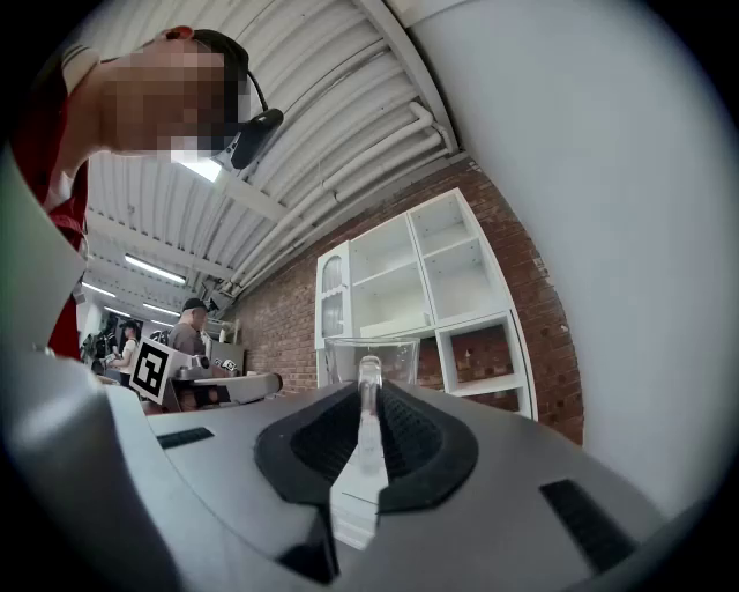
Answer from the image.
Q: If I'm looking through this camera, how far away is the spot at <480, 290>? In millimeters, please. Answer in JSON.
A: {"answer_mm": 806}
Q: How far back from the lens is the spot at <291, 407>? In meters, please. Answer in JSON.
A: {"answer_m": 0.065}
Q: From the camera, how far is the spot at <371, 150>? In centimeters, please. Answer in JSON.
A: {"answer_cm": 107.9}
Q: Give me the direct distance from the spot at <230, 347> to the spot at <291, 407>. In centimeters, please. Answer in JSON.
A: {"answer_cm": 310.8}
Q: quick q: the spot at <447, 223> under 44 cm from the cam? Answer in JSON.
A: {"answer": false}
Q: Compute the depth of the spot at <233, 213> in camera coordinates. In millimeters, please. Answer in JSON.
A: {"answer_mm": 1798}
